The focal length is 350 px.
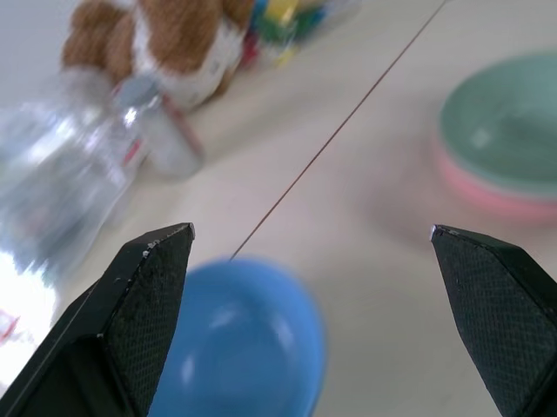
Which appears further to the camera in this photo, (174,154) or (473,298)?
(174,154)

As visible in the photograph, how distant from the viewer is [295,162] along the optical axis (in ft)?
1.137

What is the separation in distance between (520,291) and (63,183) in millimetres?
378

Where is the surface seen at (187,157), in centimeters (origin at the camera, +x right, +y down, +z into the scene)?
(-9.6, -5.5, 36.4)

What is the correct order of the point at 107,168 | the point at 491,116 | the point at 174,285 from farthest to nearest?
the point at 107,168, the point at 491,116, the point at 174,285

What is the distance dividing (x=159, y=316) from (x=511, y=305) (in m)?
0.073

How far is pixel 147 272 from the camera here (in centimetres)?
7.0

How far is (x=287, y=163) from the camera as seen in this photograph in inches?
13.72

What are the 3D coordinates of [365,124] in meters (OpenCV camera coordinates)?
(0.089, -0.087, 0.350)

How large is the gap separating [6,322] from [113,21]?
1.125ft

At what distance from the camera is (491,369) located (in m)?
0.073

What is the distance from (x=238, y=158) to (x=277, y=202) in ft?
0.273

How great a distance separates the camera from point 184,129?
35.6cm

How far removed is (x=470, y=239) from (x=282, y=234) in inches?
8.65

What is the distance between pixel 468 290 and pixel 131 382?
0.252 ft

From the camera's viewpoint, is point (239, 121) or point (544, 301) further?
point (239, 121)

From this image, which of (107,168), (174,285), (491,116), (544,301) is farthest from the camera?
(107,168)

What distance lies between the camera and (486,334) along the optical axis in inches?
2.95

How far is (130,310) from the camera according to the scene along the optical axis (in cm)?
6.3

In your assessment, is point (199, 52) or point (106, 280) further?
point (199, 52)

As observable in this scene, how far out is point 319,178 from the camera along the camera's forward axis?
32.5 centimetres

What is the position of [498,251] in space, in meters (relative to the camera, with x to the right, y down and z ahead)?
(0.048, 0.009, 0.075)

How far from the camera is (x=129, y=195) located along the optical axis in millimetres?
393
